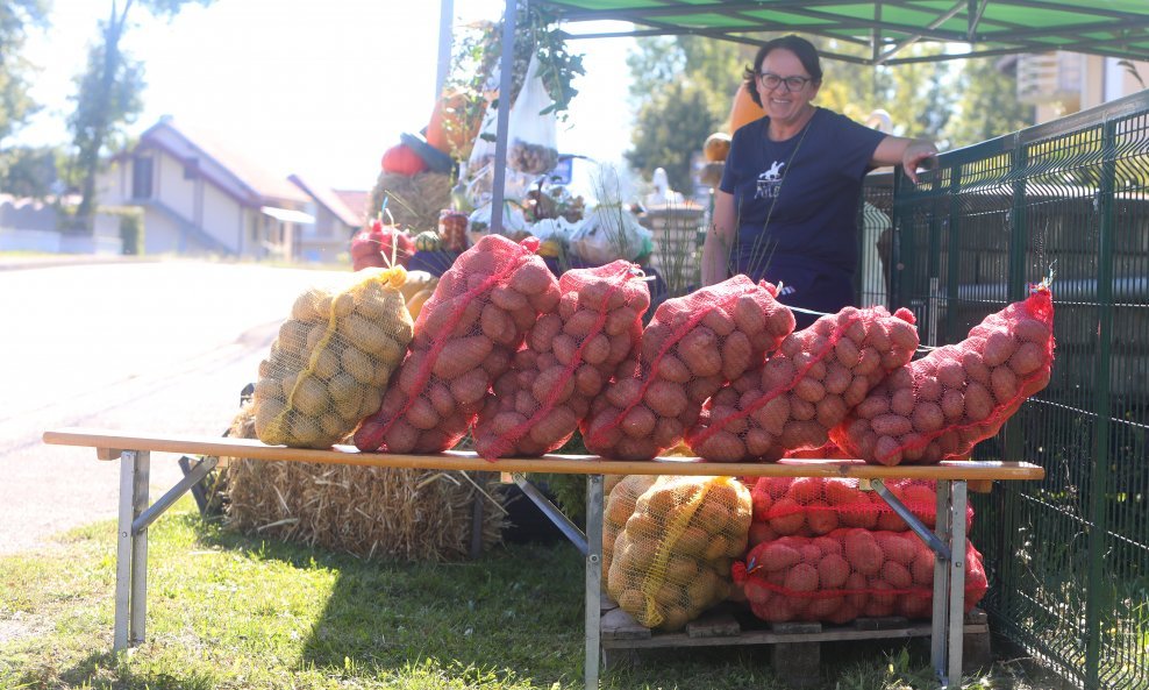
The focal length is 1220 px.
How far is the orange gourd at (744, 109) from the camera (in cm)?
695.7
